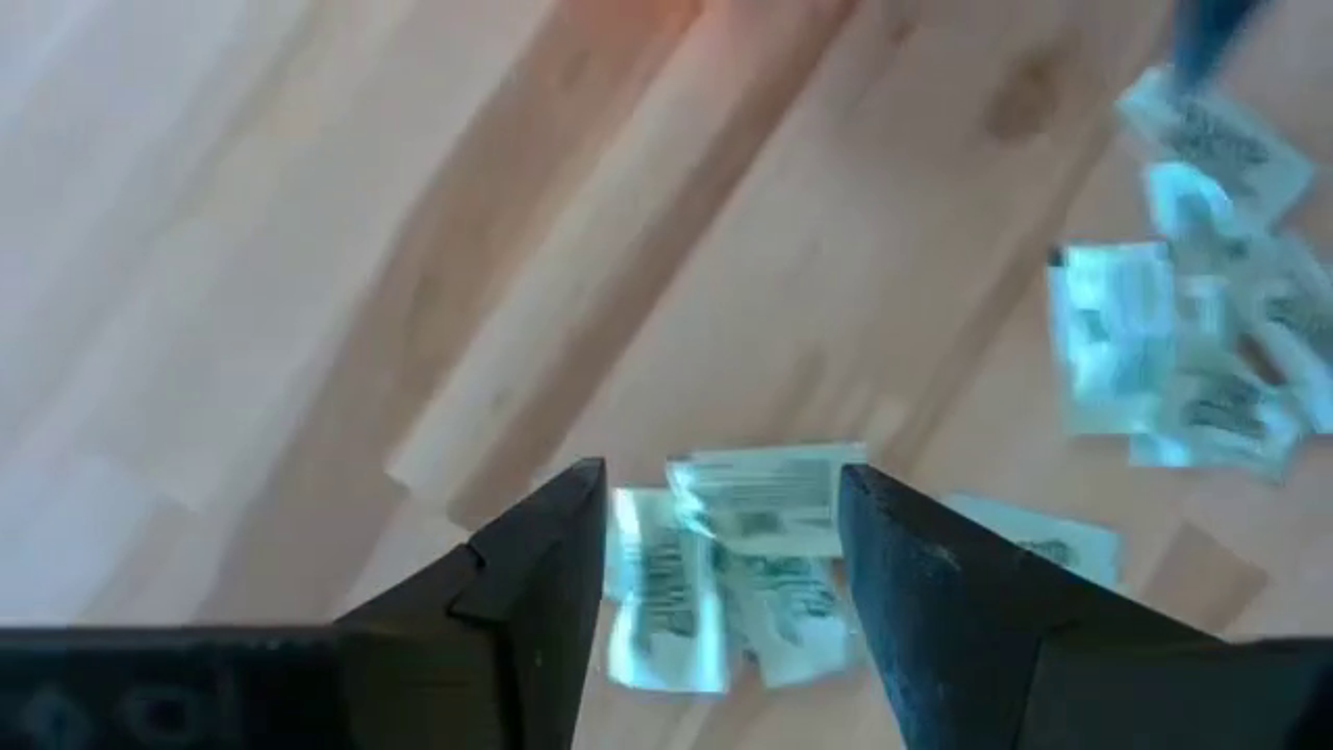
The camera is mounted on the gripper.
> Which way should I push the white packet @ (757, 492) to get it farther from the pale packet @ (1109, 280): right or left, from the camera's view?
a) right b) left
b
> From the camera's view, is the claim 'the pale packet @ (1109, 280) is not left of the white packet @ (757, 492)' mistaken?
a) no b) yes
a
